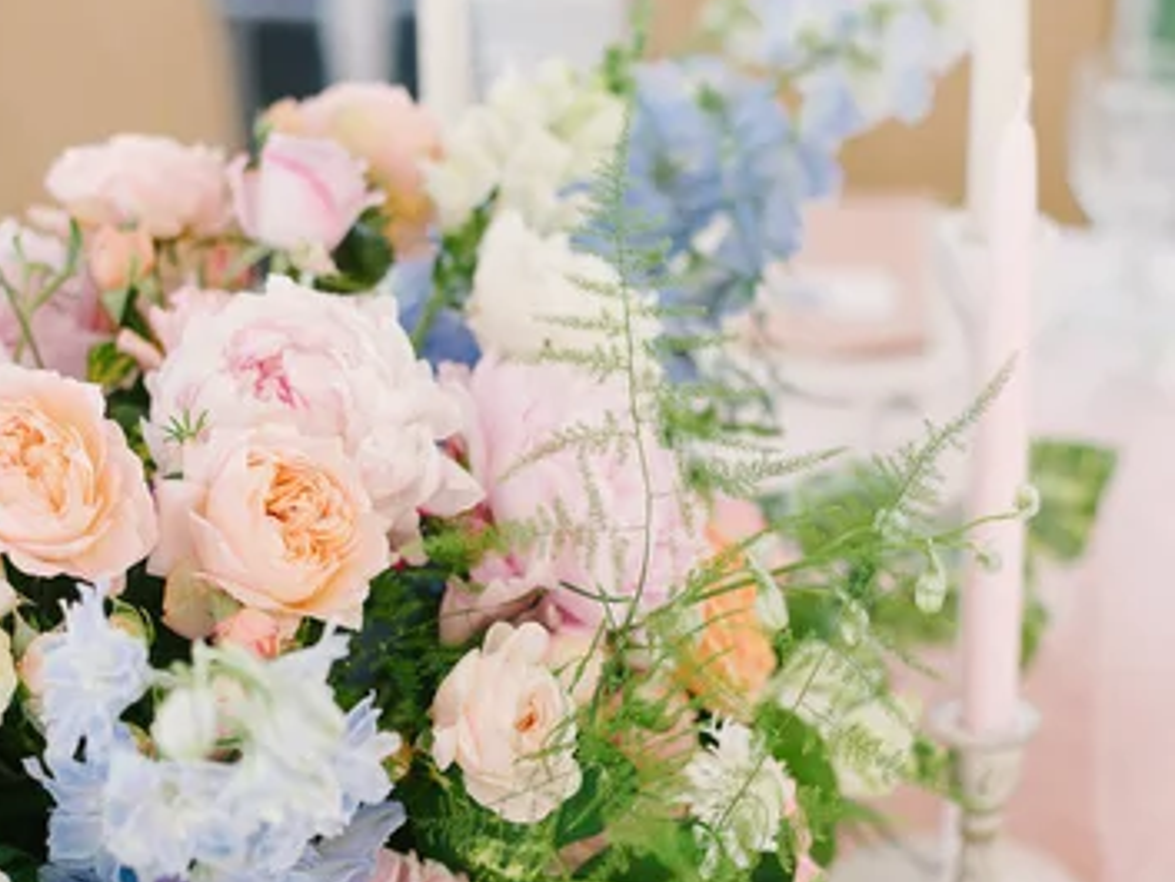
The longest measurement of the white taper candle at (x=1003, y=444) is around 22.6 cm.
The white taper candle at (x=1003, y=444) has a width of 1.9 cm.
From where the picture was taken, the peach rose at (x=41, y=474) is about 98.1 cm away.
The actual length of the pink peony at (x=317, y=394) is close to 10.6 cm.
